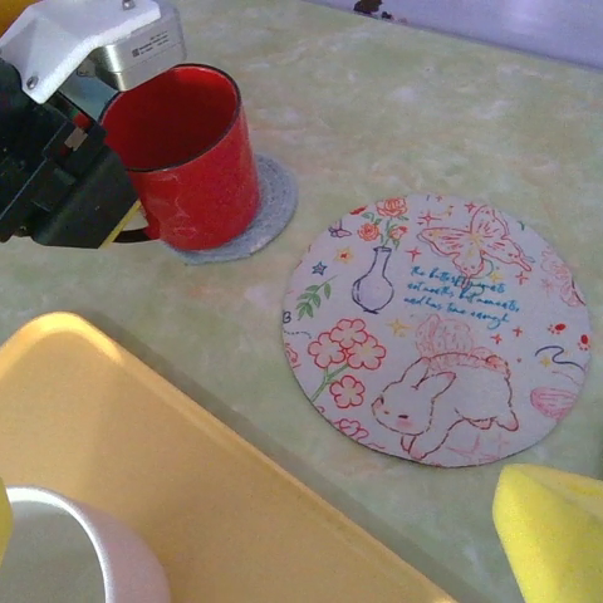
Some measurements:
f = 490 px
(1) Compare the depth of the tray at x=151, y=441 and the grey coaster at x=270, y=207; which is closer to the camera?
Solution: the tray
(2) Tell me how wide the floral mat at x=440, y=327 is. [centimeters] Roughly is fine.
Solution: 17 centimeters
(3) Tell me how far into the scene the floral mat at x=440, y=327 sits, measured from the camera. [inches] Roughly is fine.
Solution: 11 inches
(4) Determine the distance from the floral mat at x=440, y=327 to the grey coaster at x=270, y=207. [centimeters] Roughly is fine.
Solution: 14 centimeters
